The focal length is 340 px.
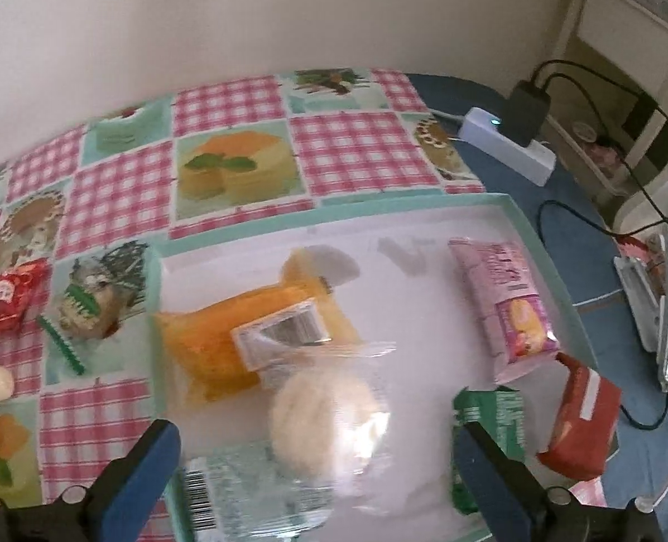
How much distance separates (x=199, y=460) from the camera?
0.151 meters

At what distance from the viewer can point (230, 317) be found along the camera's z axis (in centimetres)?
17.6

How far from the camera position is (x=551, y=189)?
0.341 meters

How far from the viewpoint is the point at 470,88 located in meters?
0.454

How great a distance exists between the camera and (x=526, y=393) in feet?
0.683

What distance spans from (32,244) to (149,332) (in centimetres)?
21.8

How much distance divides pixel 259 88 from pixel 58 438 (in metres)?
0.404

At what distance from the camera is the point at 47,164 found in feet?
0.988

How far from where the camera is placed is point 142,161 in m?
0.307

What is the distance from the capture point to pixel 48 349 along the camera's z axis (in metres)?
0.199

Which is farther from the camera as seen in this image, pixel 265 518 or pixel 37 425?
pixel 37 425

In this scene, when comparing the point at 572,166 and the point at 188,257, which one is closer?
the point at 188,257

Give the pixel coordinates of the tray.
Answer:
[419, 303]

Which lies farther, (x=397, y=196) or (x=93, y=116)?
(x=93, y=116)

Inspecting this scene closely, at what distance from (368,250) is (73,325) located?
8.98 inches

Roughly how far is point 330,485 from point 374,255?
0.555 ft

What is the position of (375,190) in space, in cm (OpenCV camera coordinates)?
(3.7, -7.2, 29.9)

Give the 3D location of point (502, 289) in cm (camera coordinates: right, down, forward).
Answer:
(11.3, 0.9, 21.2)
